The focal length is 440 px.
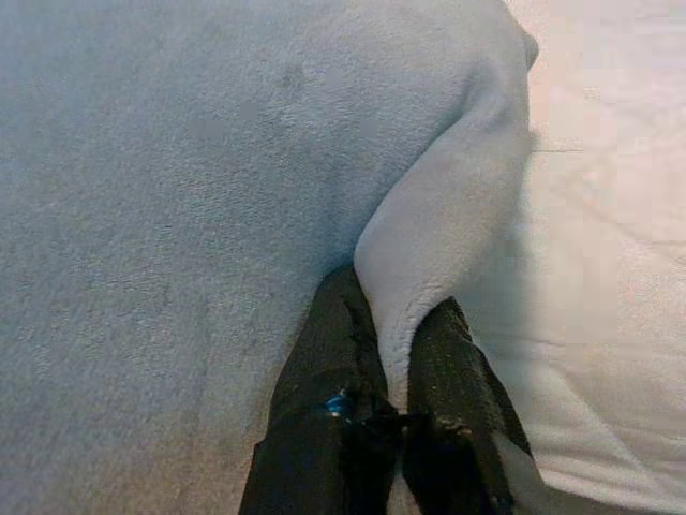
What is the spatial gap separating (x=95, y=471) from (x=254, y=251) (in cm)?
4.7

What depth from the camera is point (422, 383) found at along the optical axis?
0.064 metres

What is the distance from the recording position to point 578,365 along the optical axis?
0.233 meters

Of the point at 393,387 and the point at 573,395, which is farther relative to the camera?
the point at 573,395

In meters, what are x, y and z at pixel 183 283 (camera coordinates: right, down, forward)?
(-0.032, 0.006, 0.086)

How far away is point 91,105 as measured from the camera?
96 millimetres

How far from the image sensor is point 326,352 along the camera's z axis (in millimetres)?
66

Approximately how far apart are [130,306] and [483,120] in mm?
90

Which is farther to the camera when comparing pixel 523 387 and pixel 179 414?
pixel 523 387

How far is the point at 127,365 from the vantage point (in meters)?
0.078

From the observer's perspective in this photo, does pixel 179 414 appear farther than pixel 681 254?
No

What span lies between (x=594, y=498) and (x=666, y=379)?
0.072 metres

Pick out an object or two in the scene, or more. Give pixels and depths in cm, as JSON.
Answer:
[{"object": "pillow", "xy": [418, 279], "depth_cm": 7.6}]

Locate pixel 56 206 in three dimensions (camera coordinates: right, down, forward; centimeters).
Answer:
(-5.7, -0.9, 8.6)

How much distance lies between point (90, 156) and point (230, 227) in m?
0.033

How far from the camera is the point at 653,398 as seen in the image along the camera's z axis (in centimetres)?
21.7

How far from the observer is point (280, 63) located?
0.101 metres

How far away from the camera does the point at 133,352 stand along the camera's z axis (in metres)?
0.079
